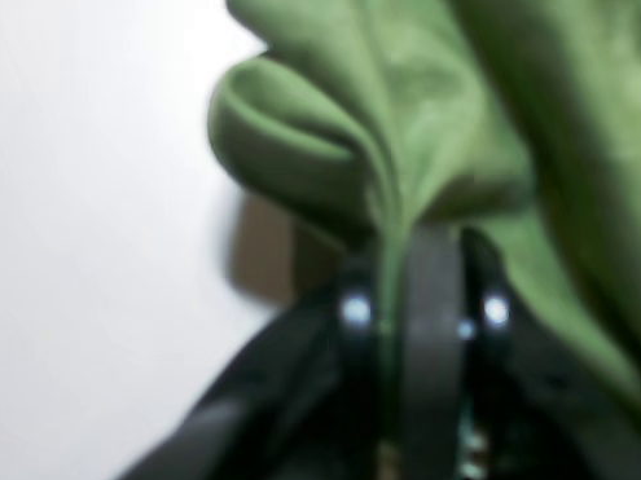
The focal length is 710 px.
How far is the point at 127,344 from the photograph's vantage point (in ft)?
0.49

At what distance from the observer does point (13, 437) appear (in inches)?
5.78

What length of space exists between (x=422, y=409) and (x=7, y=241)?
0.10 m

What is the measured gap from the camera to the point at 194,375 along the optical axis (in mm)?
147

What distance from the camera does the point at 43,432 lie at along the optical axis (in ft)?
0.48

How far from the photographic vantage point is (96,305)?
0.493 feet

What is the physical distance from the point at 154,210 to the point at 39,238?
2.4 centimetres

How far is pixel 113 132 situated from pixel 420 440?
0.319ft

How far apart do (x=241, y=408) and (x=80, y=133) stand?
0.10 m

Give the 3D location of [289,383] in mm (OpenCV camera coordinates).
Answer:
(-4, 17, 85)

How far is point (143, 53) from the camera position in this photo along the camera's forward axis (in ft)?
0.52

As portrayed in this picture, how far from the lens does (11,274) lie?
0.15 meters

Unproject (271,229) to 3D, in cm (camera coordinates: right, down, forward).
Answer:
(-1.0, -0.2, 15.3)

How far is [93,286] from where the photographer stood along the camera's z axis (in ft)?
0.49

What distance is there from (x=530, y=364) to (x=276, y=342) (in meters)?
0.03

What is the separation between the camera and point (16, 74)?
0.16m

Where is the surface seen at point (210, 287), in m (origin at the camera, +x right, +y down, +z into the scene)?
(-0.022, 0.010, 0.150)
